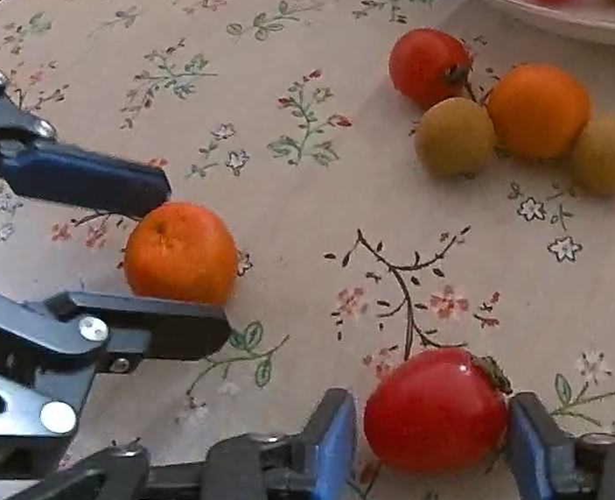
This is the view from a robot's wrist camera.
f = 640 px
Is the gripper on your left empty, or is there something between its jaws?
Something is between its jaws
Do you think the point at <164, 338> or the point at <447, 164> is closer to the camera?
The point at <164, 338>
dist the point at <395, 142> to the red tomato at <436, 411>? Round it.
12 cm
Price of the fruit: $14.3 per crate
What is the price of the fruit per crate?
$14.3 per crate
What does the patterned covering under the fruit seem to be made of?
Fabric, or something like it
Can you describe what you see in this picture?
Two grippers hold an orange fruit and a red tomato-like fruit over a flower-patterned cloth, with more round red, orange and brownish fruits near the top right.
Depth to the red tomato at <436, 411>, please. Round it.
13 cm
